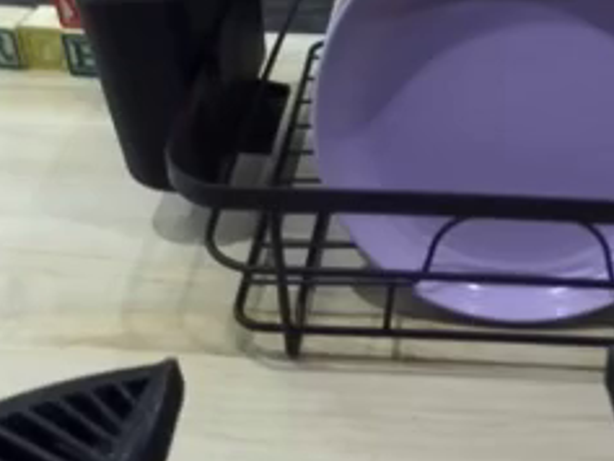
**Question:** Pick the farther one: point (169, 89) or point (237, 138).
**Answer:** point (237, 138)

**Question:** please estimate depth for point (198, 330)
[centimetres]
**Answer:** 42.7 cm

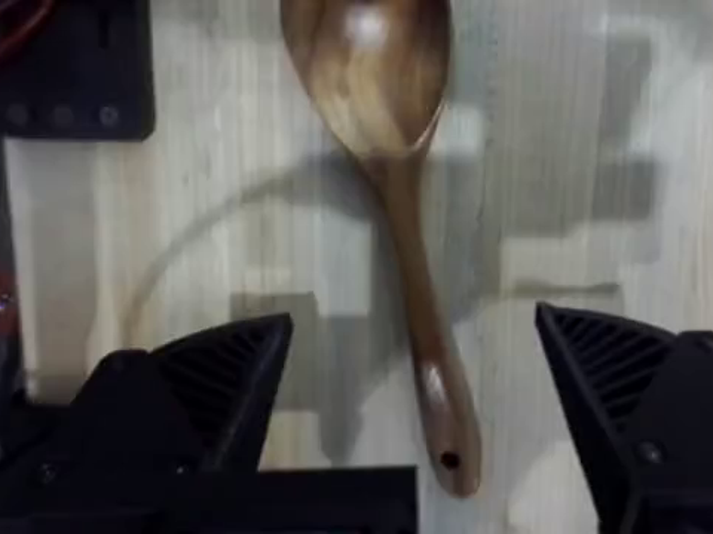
**Question:** Pick the farther one: point (263, 230) or point (532, 24).
**Answer:** point (263, 230)

**Question:** please estimate depth for point (703, 346)
[centimetres]
**Answer:** 15.4 cm

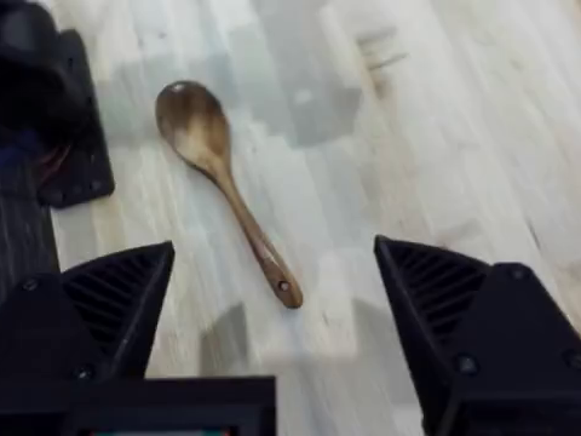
**Question:** Pick the farther one: point (489, 384) or point (74, 210).
**Answer:** point (74, 210)

**Question:** please estimate depth for point (337, 313)
[centimetres]
**Answer:** 41.7 cm

